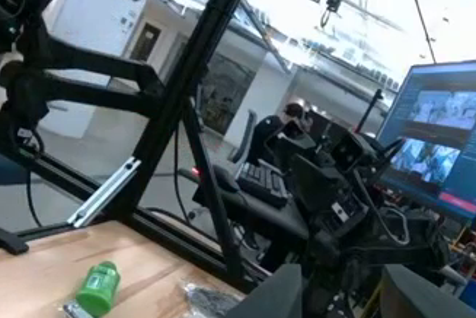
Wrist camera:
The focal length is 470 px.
find the forward offset of the small green bottle from the fingertips along the gripper's pointing direction
Use millimetres. -> 323 mm
Is the small green bottle right of the gripper or left of it? -> left
In the wrist camera, up or down from the end effector centerline, how far is the small green bottle in millimetres? -> down 205 mm
